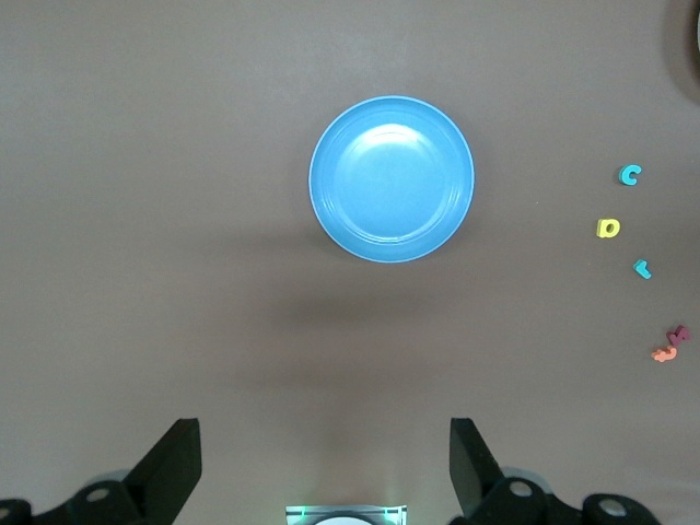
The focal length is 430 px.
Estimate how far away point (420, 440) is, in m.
0.64
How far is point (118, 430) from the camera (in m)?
0.63
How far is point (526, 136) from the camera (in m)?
0.52
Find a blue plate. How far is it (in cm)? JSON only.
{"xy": [393, 178], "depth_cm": 52.3}
